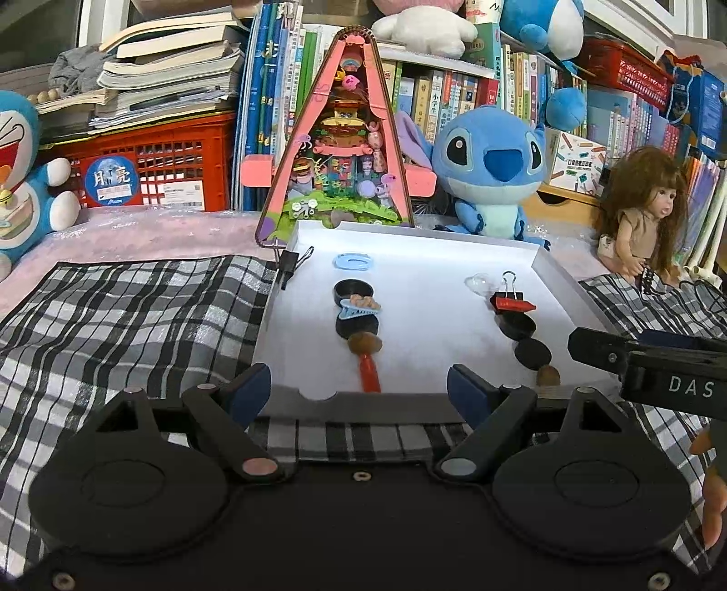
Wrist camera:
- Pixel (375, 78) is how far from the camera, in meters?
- Somewhere near 0.285 m.
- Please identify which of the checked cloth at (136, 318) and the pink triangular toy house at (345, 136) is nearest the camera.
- I'd say the checked cloth.
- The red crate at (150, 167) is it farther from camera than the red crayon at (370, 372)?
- yep
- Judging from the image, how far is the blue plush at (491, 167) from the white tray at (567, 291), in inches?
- It's about 6.4 in.
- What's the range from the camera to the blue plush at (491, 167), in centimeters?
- It's roughly 34.6 cm from the lens.
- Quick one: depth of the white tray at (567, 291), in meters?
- Estimated at 0.327 m.
